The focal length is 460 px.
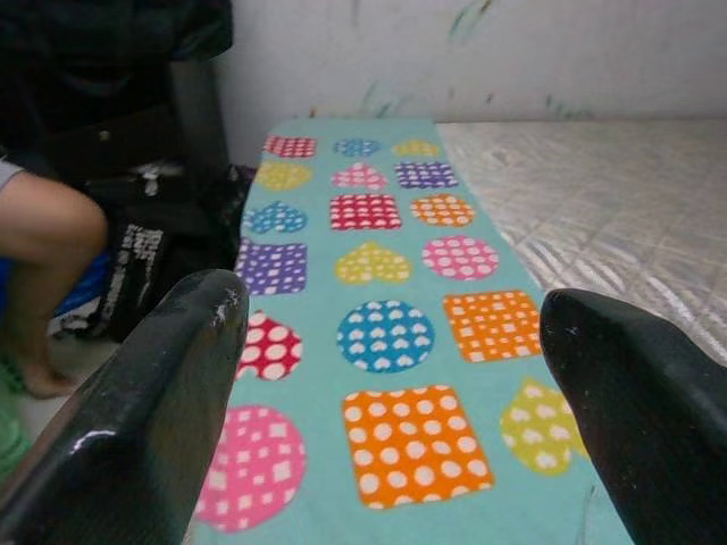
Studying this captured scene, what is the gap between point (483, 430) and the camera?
50.1 cm

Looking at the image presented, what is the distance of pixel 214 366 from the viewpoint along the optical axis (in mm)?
80

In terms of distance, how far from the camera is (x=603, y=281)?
0.732 m

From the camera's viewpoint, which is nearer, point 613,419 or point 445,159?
point 613,419

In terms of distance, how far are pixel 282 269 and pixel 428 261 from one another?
0.801ft

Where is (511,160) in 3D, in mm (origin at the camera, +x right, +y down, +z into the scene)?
(364, -274, 1149)

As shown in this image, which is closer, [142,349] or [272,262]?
[142,349]

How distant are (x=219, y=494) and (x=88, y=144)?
86.7cm

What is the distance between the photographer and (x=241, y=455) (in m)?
0.476

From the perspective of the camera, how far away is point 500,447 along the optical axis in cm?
48.4

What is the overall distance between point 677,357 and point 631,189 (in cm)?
111.2

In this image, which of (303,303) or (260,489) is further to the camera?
(303,303)

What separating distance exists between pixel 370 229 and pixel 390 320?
25.1cm

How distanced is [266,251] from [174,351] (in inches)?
29.24

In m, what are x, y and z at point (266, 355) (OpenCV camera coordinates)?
(-0.129, 0.111, 0.595)

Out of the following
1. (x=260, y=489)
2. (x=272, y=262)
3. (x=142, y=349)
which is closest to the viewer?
(x=142, y=349)

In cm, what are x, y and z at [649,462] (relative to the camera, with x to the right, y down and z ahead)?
(4.1, 2.8, 6.6)

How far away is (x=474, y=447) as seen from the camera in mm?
483

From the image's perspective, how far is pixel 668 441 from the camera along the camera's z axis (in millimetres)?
63

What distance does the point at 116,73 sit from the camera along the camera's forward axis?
0.914 metres

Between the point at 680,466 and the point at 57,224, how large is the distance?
36.02 inches

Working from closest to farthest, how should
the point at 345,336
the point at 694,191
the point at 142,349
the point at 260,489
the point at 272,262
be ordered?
the point at 142,349 < the point at 260,489 < the point at 345,336 < the point at 272,262 < the point at 694,191

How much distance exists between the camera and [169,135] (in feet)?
3.320
